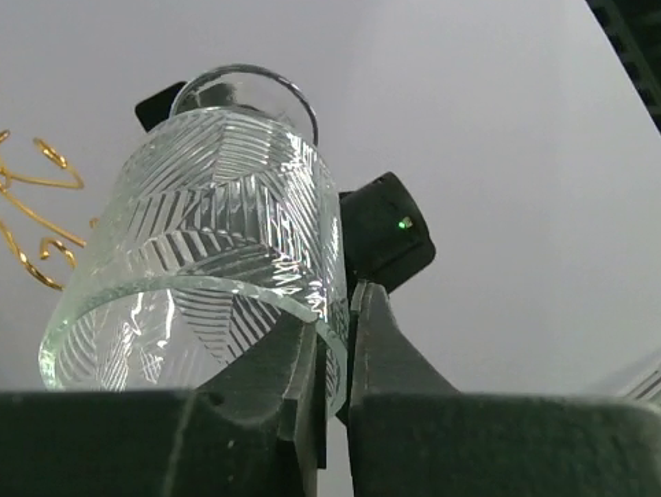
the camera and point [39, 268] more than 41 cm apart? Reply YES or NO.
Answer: YES
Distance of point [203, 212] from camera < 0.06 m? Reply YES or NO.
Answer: NO
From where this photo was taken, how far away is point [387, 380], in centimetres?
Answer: 8.1 cm
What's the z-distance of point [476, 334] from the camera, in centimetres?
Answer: 77.5 cm
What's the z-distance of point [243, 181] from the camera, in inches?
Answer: 5.1 in
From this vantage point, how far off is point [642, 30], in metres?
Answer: 2.240 m
